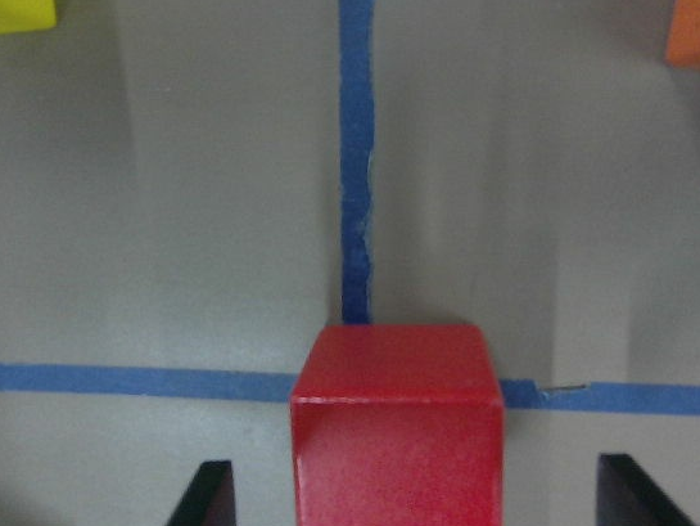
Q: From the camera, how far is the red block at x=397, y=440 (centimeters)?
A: approximately 13.7 centimeters
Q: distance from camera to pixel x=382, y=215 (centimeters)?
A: approximately 17.4 centimeters
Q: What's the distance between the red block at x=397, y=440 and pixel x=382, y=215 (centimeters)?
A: approximately 6.6 centimeters
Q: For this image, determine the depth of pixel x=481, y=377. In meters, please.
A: approximately 0.144 meters
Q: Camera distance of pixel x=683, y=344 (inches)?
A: approximately 6.8 inches
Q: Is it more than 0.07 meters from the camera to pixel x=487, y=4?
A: yes
